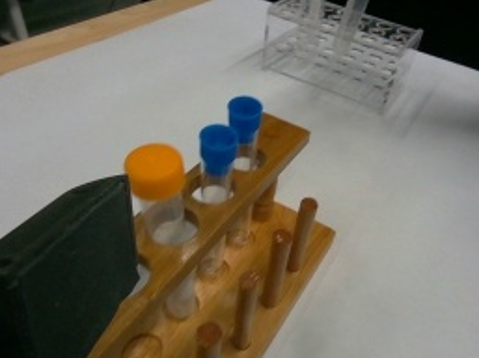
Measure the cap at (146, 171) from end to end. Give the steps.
Physical span ≈ 2.0 cm
Endpoints: (125, 171), (183, 171)
Span in the image = 183 - 125 = 58 px
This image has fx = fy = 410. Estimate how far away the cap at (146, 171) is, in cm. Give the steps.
Depth = focal length * physical span / span in the image = 410 * 2.0 / 58 = 14.1 cm
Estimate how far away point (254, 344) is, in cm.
21.4
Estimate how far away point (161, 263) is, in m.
0.161
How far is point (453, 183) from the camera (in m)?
0.362
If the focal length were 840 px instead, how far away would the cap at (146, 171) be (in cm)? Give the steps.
Depth = focal length * physical span / span in the image = 840 * 2.0 / 58 = 29.0 cm
